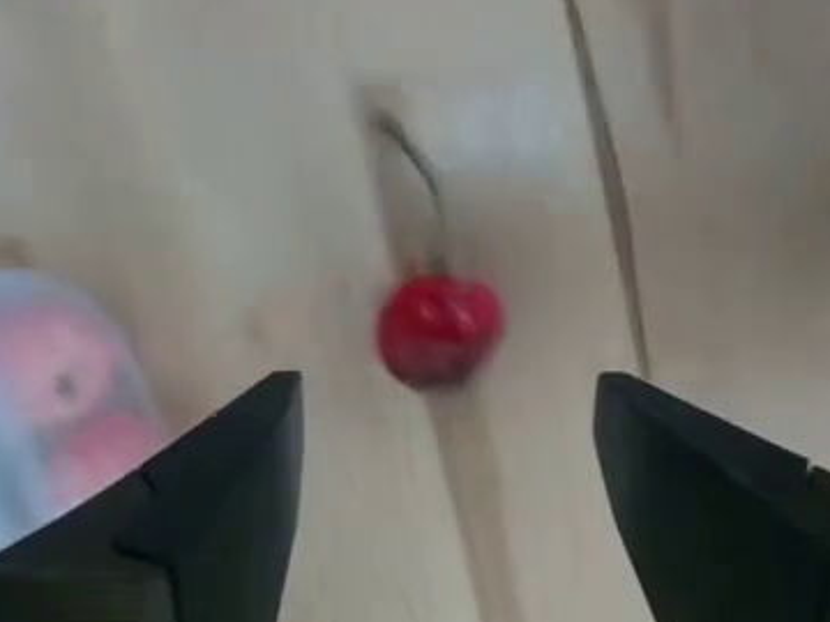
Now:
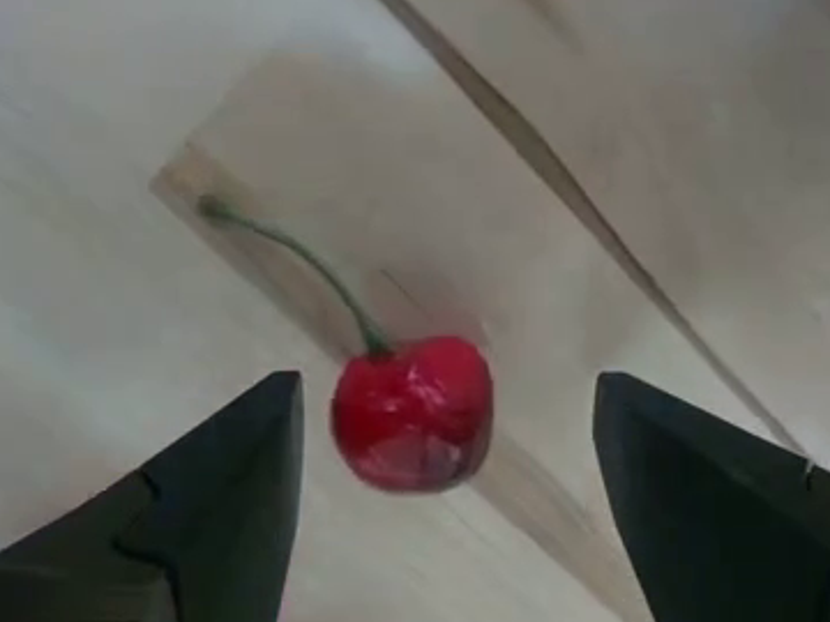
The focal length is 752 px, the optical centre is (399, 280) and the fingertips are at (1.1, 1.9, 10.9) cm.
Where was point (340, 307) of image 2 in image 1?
[425, 229]
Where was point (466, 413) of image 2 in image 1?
[475, 343]
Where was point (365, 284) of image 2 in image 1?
[457, 226]
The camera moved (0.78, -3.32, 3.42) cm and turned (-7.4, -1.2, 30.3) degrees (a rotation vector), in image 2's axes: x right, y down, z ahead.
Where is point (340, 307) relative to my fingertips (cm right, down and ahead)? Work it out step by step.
Match in image 1: (425, 229)
Lens distortion: small
Without the rotation = (425, 229) rotated by (7.4, 1.2, -30.3) degrees = (385, 124)
Parallax in y = 124 − 307 = -183 px
Pixels from centre = 124 − 280 = -156 px
Depth = (focal length × move down − pixels from centre × move ahead) / parallax = (752 × (-3.32) − (-156) × 3.42) / (-183) = (-2496.64 − (-533.52)) / (-183) = -1963.12 / (-183) = 10.7 cm
Right of the camera = (x − centre x) × depth / focal length = (340 − 399) × 10.7 / 752 = -0.8 cm
Down from the camera = (y − centre y) × depth / focal length = (307 − 280) × 10.7 / 752 = 0.4 cm
Offset = (right, down, depth) − fingertips = (-0.8, 0.4, 10.7) − (1.1, 1.9, 10.9) = (-1.9, -1.5, -0.2) cm
Between the fingers? maybe
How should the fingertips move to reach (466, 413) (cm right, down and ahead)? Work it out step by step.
Match in image 1: (475, 343)
Lens distortion: small
Without the rotation = (475, 343) rotated by (7.4, 1.2, -30.3) degrees = (487, 199)
Parallax in y = 199 − 413 = -214 px
Pixels from centre = 199 − 280 = -81 px
Depth = (focal length × move down − pixels from centre × move ahead) / parallax = (752 × (-3.32) − (-81) × 3.42) / (-214) = (-2496.64 − (-277.02)) / (-214) = -2219.62 / (-214) = 10.4 cm
Right of the camera = (x − centre x) × depth / focal length = (466 − 399) × 10.4 / 752 = 0.9 cm
Down from the camera = (y − centre y) × depth / focal length = (413 − 280) × 10.4 / 752 = 1.8 cm
Offset = (right, down, depth) − fingertips = (0.9, 1.8, 10.4) − (1.1, 1.9, 10.9) = (-0.2, -0.1, -0.5) cm
Between the fingers? yes
